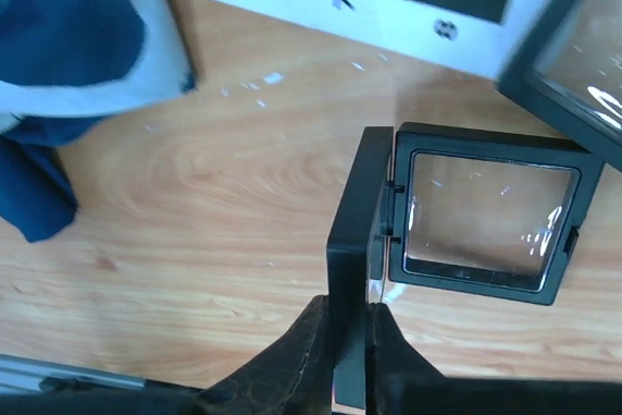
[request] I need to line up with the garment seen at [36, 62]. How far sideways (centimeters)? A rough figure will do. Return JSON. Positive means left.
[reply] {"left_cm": 11}
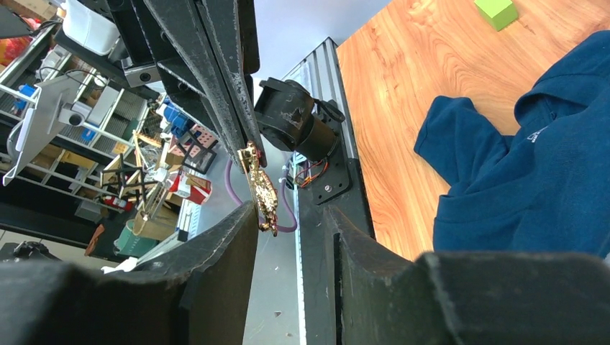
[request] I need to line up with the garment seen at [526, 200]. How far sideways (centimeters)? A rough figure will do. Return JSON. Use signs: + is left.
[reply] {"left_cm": -16}
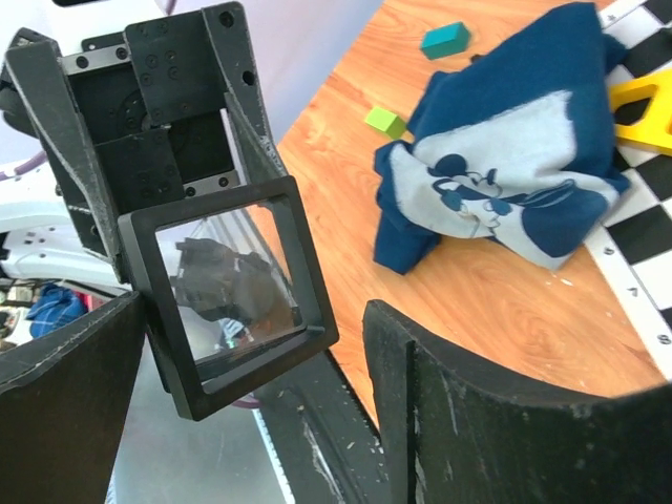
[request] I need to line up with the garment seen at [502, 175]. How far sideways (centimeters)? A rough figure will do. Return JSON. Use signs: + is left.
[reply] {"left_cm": -20}
